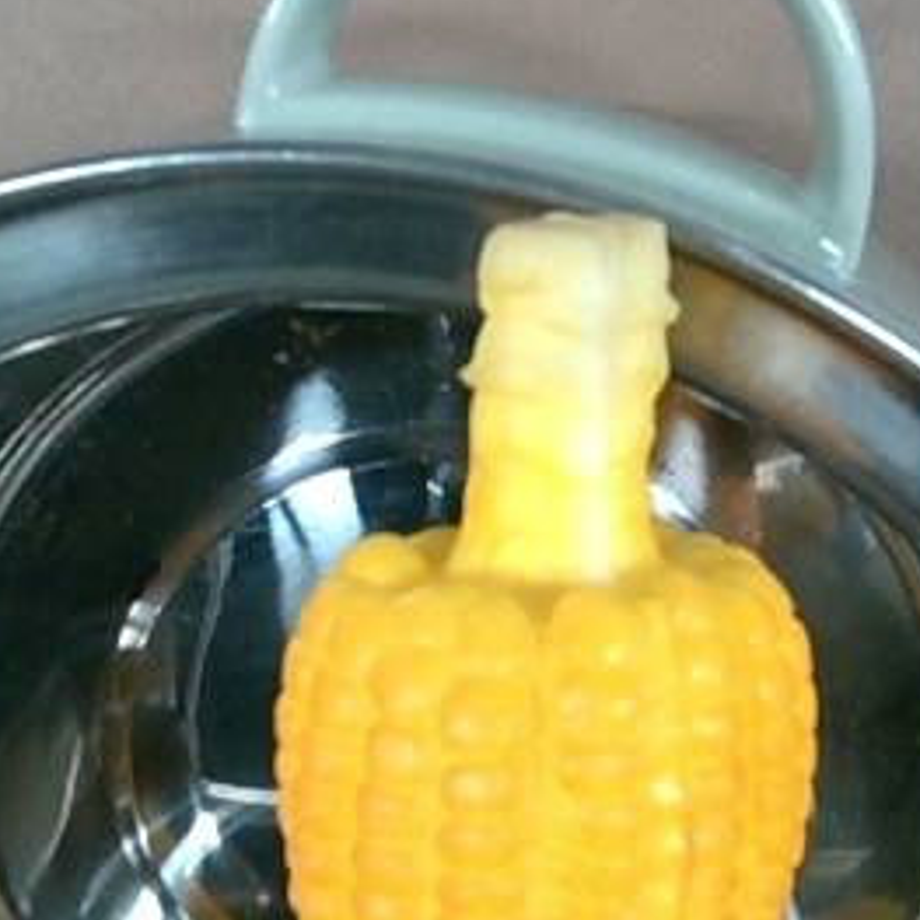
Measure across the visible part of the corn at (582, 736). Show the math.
True span ≈ 4.7 cm
Opposite edges: (278, 736), (813, 736)
Span in pixels = 813 − 278 = 535 px
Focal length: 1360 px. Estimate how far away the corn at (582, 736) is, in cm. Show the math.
Depth = focal length × true span / span in pixels = 1360 × 4.7 / 535 = 11.9 cm
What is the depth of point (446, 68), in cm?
26.6
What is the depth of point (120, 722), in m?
0.224
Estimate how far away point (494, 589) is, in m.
0.115
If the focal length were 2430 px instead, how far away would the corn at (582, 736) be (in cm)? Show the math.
Depth = focal length × true span / span in pixels = 2430 × 4.7 / 535 = 21.3 cm
